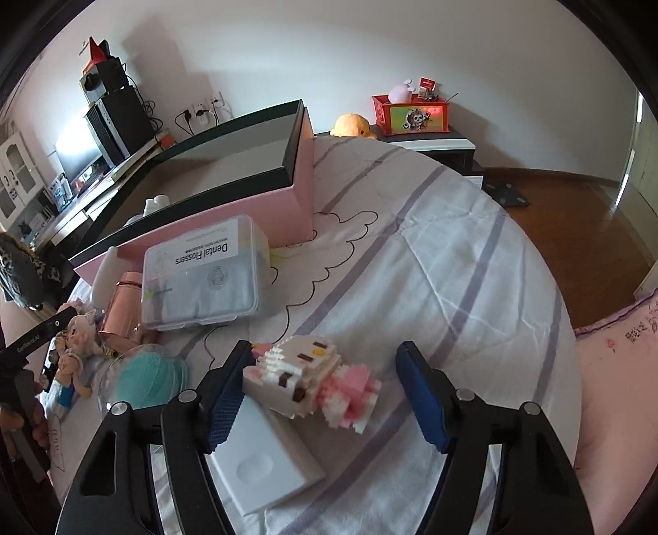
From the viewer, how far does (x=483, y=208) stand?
16.2 centimetres

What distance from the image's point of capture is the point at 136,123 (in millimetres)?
811

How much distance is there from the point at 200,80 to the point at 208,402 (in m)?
1.43

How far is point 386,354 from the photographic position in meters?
0.12

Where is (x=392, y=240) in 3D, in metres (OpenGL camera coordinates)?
(0.045, 0.027, -0.159)

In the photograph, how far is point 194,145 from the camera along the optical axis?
1.027 feet

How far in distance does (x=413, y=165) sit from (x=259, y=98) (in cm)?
117.7

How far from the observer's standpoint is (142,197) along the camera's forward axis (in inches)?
12.14

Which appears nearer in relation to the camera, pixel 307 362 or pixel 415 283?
pixel 307 362

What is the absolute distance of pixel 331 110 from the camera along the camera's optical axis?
3.469 ft

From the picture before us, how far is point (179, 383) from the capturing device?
12.4 cm

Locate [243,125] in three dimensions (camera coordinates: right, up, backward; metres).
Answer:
(-0.116, 0.225, -0.301)

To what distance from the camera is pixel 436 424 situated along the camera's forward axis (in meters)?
0.07

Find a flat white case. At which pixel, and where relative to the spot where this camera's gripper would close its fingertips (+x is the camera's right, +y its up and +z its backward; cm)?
[267,465], offset (-2.3, -3.5, 5.1)

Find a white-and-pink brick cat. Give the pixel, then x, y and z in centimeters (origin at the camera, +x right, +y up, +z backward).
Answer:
[309, 383], at (-0.5, -3.7, -8.7)

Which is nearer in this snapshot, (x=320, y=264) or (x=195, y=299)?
(x=195, y=299)

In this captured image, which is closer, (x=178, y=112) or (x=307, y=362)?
(x=307, y=362)

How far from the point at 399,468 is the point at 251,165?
330mm

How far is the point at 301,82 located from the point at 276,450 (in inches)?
52.52
